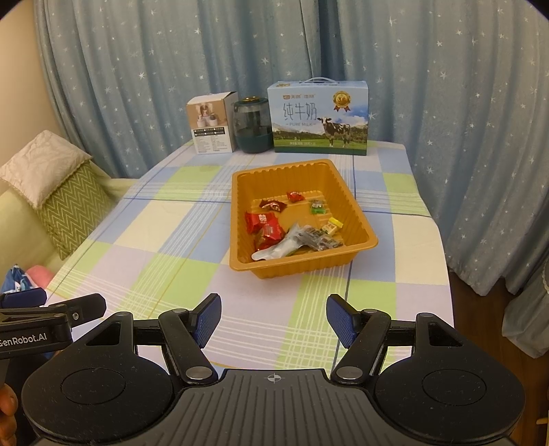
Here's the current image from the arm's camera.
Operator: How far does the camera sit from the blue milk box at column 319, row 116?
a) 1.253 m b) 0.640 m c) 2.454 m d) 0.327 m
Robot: b
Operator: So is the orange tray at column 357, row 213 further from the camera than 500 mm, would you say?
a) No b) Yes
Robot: a
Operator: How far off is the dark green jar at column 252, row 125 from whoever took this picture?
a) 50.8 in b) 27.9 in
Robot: b
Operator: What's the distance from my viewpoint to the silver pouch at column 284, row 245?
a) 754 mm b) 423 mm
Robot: b
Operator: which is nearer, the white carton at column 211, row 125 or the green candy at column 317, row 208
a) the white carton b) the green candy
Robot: b
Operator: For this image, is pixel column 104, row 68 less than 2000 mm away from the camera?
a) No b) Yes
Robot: b
